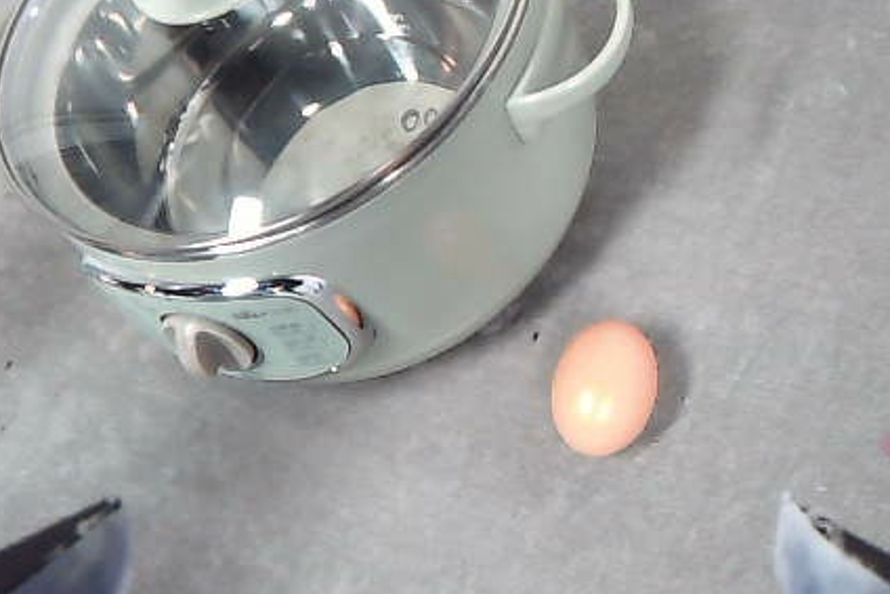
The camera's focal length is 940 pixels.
For my depth test, please say which of the pot located at [479, 242] and the lid located at [269, 32] is the farther object.
Answer: the lid
I'm curious how wide the egg located at [605, 387] is.
Answer: about 4.3 centimeters
How far does the camera sit from the egg located at [605, 387]?
Answer: about 37.6 centimeters
